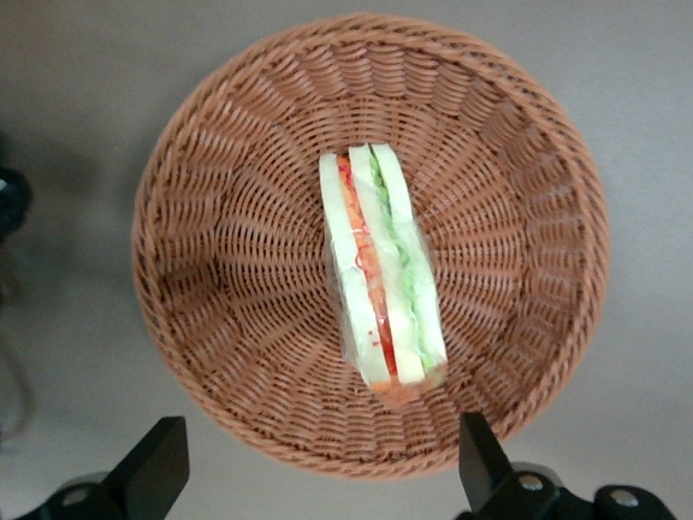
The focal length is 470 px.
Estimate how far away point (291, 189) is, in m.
0.315
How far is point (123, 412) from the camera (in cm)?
37.2
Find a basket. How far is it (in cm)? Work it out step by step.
Pixel: (501, 173)
Opposite edges: (160, 351), (582, 140)
Size in the image = sqrt((582 - 160)**2 + (351 - 140)**2) = 472 px
Real size ~ 29.0 cm
Depth = focal length * real size / size in the image = 470 * 29.0 / 472 = 28.9 cm
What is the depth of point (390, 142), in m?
0.303
